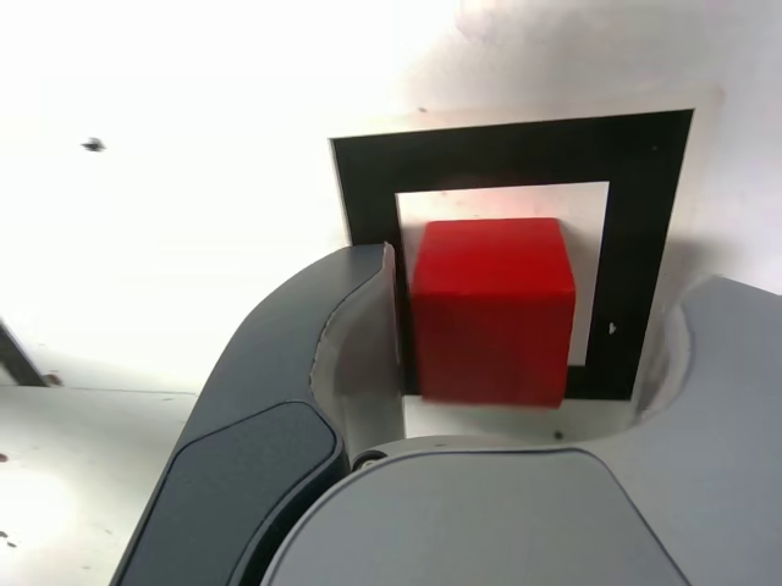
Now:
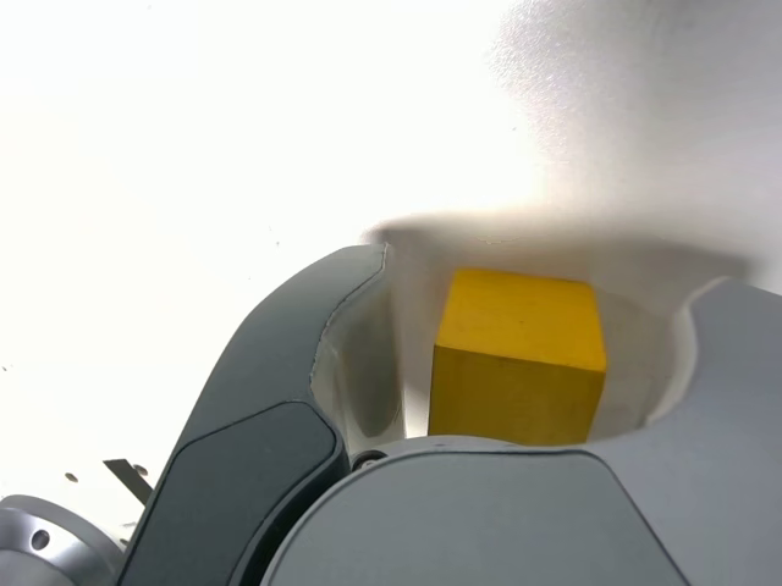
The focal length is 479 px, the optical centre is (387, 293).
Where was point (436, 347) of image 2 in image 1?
moved
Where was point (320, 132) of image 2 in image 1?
out of view
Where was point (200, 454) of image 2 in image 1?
on the gripper
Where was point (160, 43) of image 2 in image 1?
out of view
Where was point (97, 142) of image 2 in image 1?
out of view
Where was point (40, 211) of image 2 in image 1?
out of view
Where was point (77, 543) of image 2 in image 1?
out of view
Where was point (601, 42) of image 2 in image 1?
out of view
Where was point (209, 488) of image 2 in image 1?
on the gripper
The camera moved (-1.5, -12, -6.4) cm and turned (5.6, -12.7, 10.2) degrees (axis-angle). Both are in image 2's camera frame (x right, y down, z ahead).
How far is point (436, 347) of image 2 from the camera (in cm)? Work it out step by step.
Same point in image 1: it moved, so can't triangulate
Estimated depth ≈ 11.6 cm
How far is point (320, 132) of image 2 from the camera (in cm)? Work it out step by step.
Same point in image 1: out of view, so can't triangulate
Estimated depth ≈ 13.6 cm
